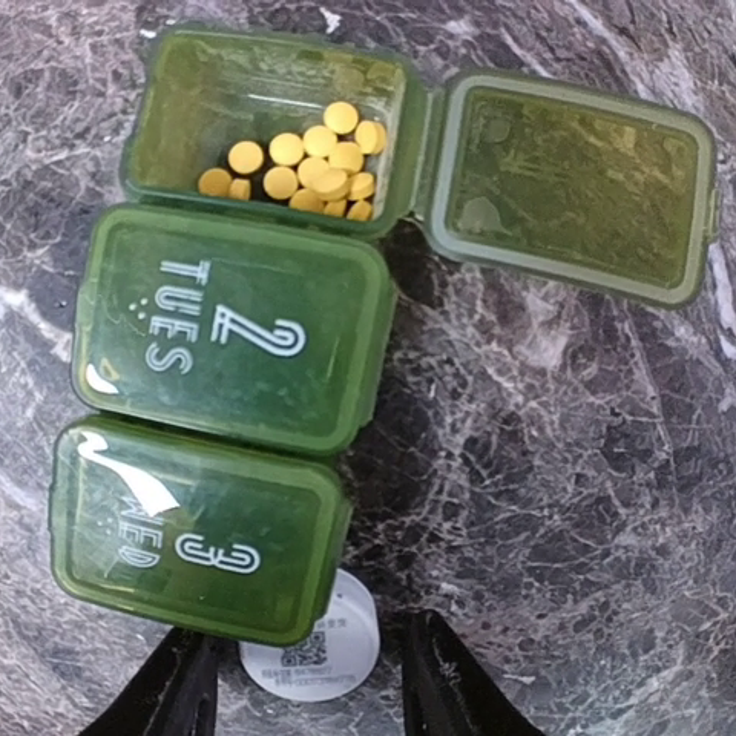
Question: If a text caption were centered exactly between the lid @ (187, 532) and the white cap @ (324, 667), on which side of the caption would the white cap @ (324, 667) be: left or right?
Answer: right

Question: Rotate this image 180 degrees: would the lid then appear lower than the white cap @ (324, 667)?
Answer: yes

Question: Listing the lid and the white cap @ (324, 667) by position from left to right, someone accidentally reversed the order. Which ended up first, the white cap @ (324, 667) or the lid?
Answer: the white cap

